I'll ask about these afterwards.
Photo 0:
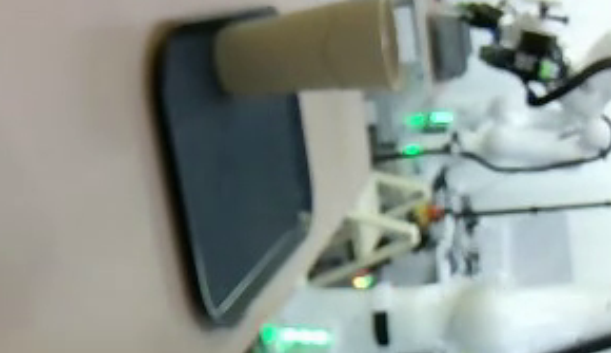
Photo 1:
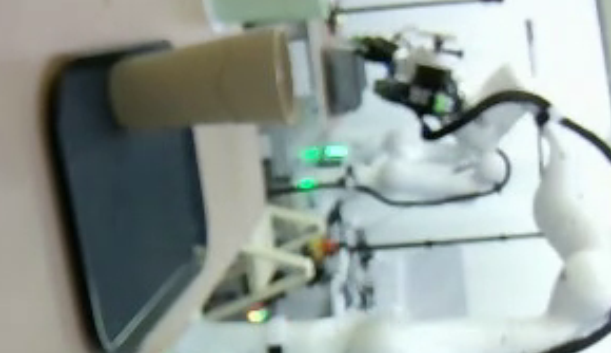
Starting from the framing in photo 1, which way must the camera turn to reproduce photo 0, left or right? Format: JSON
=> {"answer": "left"}
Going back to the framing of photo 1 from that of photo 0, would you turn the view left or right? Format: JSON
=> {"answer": "right"}
